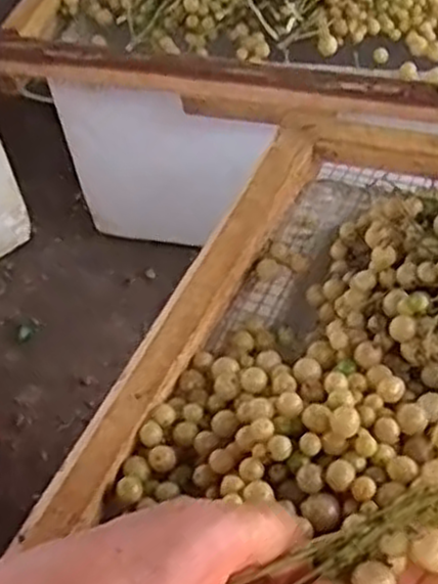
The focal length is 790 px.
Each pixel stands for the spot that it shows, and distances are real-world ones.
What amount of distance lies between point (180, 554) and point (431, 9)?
818 mm

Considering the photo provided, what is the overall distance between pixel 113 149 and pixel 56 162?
0.074 m

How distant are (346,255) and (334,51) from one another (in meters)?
0.430

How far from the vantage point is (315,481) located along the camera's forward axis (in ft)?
1.232

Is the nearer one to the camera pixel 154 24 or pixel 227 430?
pixel 227 430

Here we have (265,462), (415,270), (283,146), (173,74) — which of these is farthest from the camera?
(173,74)

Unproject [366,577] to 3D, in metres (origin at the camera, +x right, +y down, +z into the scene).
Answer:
(0.052, 0.101, 0.269)

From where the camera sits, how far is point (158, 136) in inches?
42.41

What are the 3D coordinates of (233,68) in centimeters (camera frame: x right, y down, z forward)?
(1.6, -22.4, 82.8)

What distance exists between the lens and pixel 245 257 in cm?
51.6

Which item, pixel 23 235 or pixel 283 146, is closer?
pixel 283 146

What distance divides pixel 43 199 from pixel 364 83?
495mm

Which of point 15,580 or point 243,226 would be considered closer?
point 15,580

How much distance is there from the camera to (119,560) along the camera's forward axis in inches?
9.70

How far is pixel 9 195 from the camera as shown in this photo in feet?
3.550

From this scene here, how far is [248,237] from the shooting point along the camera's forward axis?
20.39 inches

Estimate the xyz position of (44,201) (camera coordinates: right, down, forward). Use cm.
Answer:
(-23.1, -11.8, 109.9)

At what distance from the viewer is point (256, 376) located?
1.418ft

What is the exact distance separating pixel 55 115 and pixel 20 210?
138 mm

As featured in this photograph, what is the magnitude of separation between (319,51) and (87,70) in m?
0.304

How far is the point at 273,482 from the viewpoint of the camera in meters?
0.391

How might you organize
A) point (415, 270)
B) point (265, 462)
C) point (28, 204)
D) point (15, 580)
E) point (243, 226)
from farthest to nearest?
point (28, 204), point (243, 226), point (415, 270), point (265, 462), point (15, 580)

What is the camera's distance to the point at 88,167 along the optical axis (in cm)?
108.0
